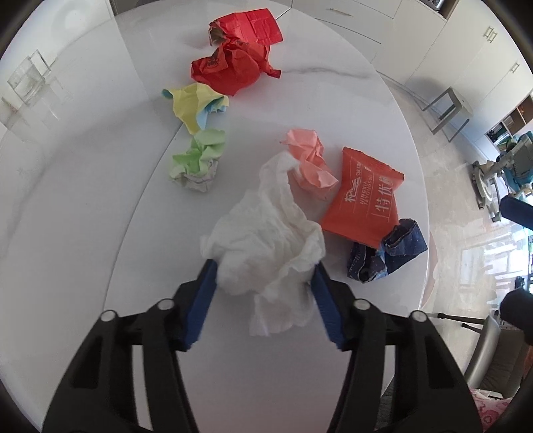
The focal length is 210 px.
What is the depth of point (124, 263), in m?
0.121
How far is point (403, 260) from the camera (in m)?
0.110
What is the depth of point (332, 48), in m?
0.209
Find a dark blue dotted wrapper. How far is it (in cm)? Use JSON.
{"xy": [393, 253], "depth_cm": 10.3}
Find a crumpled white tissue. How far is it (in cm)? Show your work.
Pixel: (266, 240)
Opposite edges: (216, 264), (321, 229)
Apparent size = √((321 − 216)² + (264 − 229)²) = 111 px
Actual size ≈ 6.0 cm
Depth = focal length × actual size / apparent size = 210 × 6.0 / 111 = 11.4 cm
